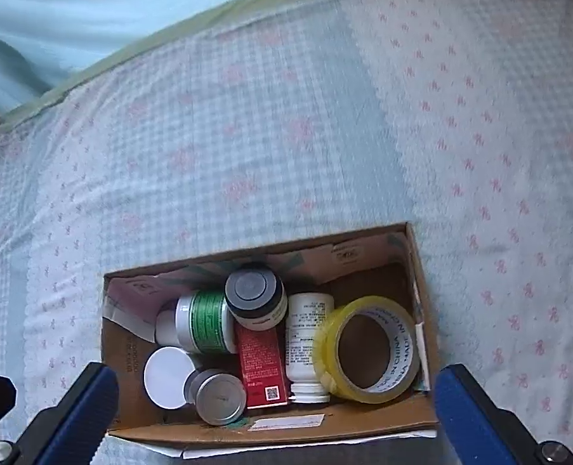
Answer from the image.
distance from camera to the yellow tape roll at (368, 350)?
37.6 cm
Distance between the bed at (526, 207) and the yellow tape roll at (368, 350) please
24.0 cm
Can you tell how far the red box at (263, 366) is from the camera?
36.7 cm
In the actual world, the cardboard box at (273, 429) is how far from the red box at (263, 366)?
7.3 cm
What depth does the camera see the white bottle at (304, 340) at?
35.8 cm
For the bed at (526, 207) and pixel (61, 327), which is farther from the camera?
Pixel (61, 327)
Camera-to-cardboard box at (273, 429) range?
30.7 cm
